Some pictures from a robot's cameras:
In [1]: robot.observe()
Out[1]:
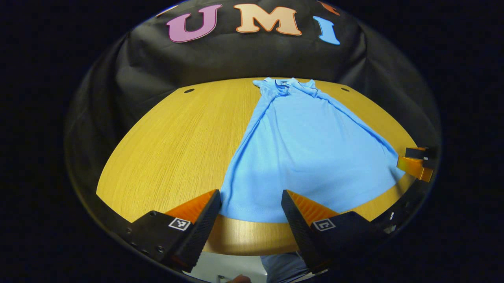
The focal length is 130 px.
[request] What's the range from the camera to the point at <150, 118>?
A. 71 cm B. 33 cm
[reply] B
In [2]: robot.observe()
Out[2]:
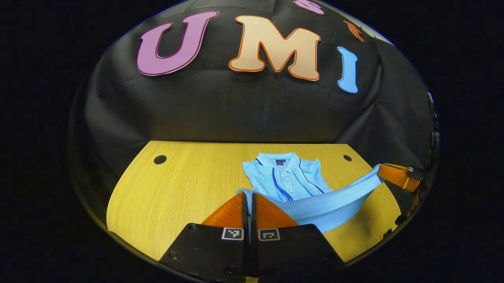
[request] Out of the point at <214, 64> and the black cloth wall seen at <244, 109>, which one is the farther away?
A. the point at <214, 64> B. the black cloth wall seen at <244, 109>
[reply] B
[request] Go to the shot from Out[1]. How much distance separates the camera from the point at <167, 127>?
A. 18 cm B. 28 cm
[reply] B
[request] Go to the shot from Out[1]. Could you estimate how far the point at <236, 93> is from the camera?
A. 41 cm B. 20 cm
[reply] A
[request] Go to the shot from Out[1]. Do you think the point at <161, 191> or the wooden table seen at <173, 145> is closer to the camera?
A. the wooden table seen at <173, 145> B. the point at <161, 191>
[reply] B
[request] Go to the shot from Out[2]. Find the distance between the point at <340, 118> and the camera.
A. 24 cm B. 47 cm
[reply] B
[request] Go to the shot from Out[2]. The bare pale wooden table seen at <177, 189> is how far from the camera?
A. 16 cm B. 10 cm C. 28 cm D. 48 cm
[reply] C
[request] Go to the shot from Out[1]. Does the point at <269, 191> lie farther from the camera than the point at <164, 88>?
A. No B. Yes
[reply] A
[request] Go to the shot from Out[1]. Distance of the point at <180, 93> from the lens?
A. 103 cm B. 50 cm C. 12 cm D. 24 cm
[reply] B
